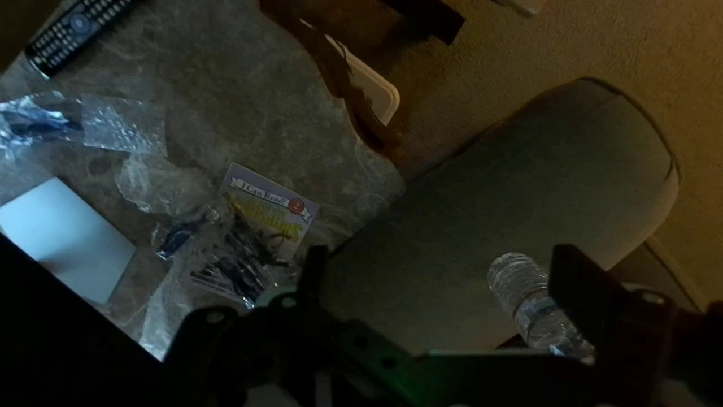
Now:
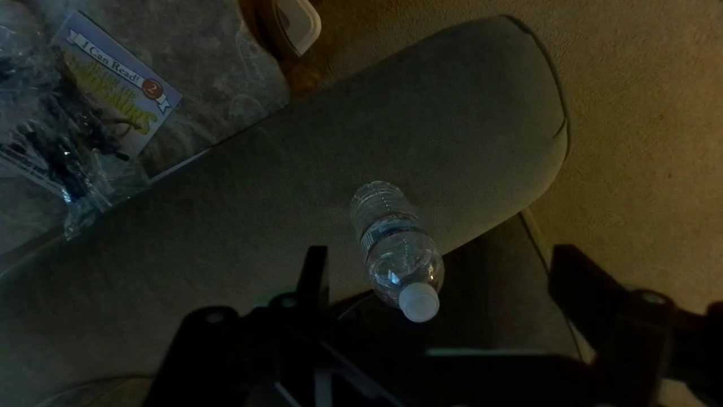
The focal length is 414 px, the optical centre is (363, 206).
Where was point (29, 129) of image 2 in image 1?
[216, 259]
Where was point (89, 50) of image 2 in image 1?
[247, 188]
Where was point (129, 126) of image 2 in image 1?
[282, 238]
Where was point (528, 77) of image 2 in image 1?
[629, 136]
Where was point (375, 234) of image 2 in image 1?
[528, 313]
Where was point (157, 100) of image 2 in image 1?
[301, 214]
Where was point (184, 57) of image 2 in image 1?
[317, 176]
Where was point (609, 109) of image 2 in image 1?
[704, 93]
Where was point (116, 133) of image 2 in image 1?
[274, 245]
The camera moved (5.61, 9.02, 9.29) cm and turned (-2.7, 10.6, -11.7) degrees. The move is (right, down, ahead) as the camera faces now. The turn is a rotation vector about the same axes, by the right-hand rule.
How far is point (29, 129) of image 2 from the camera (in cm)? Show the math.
Match in image 1: (216, 259)
Lens distortion: small
Corrected for the turn = (216, 259) rotated by (2.7, -10.6, 11.7) degrees = (117, 201)
Disparity in x = 117 - 29 = 88 px
Pixels from centre = 117 - 363 = -246 px
Depth = (focal length * move right - pixels from centre * move ahead) / disparity = (414 * 5.61 - (-246) * 9.29) / 88 = (2322.54 - (-2285.34)) / 88 = 4607.88 / 88 = 52.4 cm
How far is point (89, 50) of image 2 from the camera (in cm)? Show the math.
Match in image 1: (247, 188)
Lens distortion: small
Corrected for the turn = (247, 188) rotated by (2.7, -10.6, 11.7) degrees = (167, 133)
Disparity in y = 133 - 50 = 83 px
Pixels from centre = 133 - 206 = -73 px
Depth = (focal length * move down - pixels from centre * move ahead) / disparity = (414 * 9.02 - (-73) * 9.29) / 83 = (3734.28 - (-678.17)) / 83 = 4412.45 / 83 = 53.2 cm
